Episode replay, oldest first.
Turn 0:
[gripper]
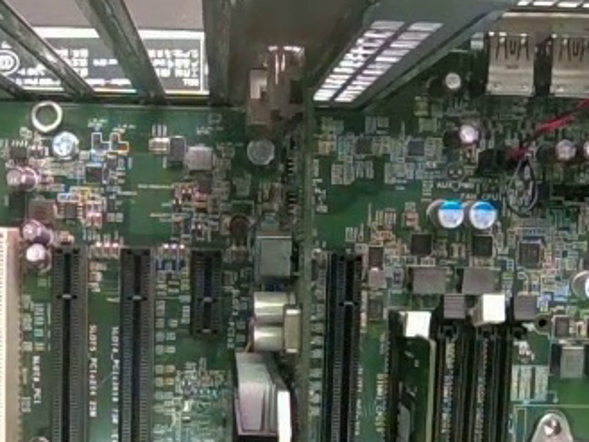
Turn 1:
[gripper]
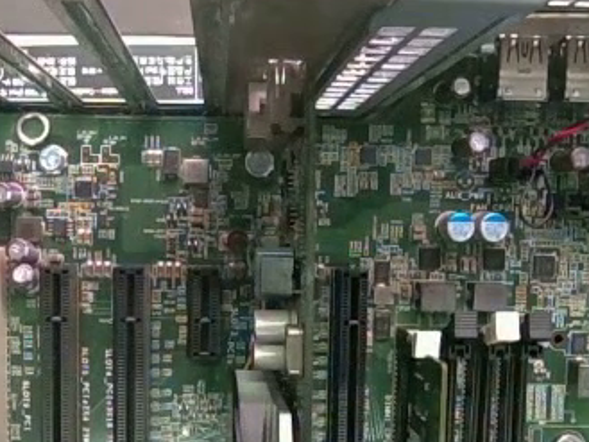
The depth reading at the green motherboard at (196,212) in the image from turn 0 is 0.211 metres.
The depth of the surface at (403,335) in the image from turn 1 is 0.204 metres.
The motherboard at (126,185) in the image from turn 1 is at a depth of 0.197 metres.
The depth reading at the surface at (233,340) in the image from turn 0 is 0.211 metres.
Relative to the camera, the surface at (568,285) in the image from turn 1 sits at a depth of 0.211 metres.
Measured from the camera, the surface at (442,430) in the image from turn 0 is 0.217 metres away.
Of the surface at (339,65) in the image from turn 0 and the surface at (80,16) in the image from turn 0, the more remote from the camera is the surface at (339,65) in the image from turn 0.
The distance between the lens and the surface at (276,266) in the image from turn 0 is 0.195 metres.
